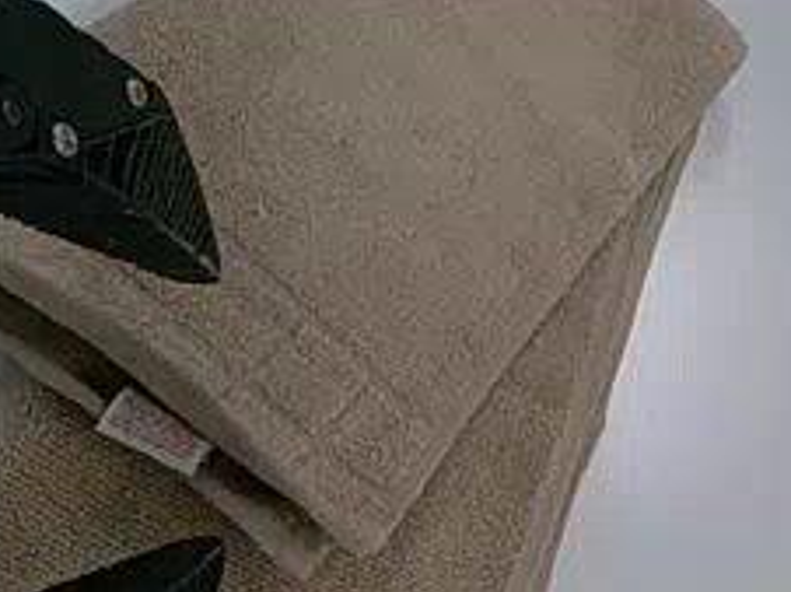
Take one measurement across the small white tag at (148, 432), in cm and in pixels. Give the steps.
Real size ≈ 2.8 cm
Endpoints: (109, 405), (197, 467)
Size in pixels = √((197 − 109)² + (467 − 405)²) = 108 px
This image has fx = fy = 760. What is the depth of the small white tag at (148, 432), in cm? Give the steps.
Distance = focal length × real size ÷ size in pixels = 760 × 2.8 ÷ 108 = 19.7 cm
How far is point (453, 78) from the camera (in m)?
0.30
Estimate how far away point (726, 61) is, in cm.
37.2
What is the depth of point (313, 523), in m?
0.22
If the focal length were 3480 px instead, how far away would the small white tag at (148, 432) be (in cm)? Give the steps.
Distance = focal length × real size ÷ size in pixels = 3480 × 2.8 ÷ 108 = 90.2 cm
